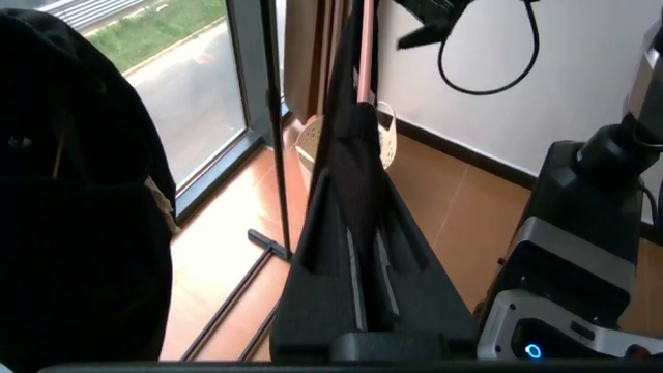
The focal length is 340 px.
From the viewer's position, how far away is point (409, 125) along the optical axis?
1.692 meters

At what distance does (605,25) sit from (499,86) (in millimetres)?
365

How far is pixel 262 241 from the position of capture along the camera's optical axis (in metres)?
1.383

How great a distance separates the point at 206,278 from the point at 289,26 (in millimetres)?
991

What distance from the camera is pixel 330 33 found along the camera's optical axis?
1279 mm

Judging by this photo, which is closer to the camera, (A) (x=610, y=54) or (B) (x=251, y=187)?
(A) (x=610, y=54)

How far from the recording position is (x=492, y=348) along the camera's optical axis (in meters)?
0.409

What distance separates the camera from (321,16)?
122.8cm

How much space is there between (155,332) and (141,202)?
7.52 inches

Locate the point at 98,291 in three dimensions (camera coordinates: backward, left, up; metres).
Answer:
(-0.342, 0.235, -0.108)

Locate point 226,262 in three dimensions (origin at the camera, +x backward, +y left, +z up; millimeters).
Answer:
(-1338, 407, -305)

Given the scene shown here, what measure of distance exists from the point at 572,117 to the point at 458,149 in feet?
1.575

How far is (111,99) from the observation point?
40.4 centimetres

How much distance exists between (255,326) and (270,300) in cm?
10.5

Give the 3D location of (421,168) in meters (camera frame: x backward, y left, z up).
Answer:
(-1.666, -0.454, 0.087)

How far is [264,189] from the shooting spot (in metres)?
1.564

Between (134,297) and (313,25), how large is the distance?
1.102 m

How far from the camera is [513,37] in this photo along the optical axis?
47.75 inches

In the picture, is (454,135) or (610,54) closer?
(610,54)

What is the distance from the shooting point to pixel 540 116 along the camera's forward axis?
1390 millimetres
